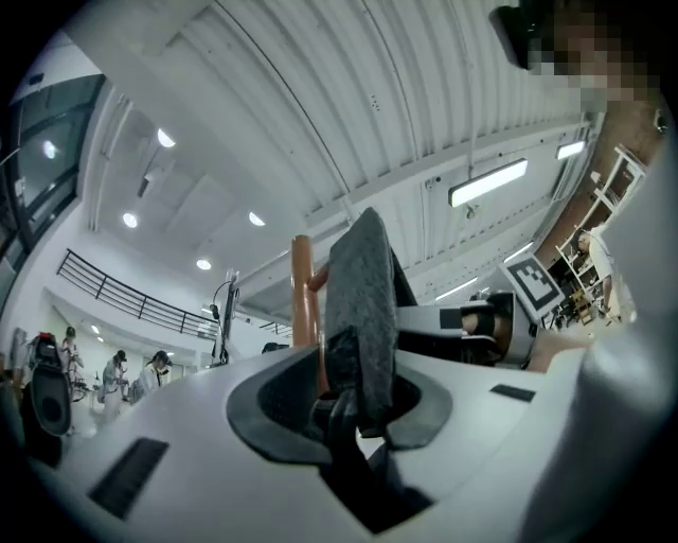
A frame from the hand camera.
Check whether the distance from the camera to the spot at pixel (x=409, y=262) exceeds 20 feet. no
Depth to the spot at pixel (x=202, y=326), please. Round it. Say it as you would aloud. thirteen feet
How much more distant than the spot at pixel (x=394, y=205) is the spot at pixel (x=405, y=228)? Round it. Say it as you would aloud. one foot
